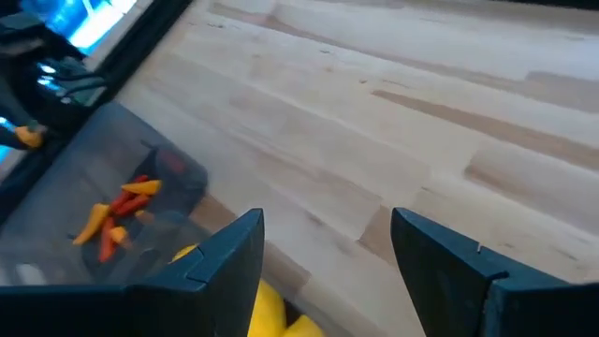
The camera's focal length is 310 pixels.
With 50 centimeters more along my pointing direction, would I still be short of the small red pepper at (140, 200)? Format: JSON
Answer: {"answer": false}
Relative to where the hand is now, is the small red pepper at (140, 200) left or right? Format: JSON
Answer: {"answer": "left"}
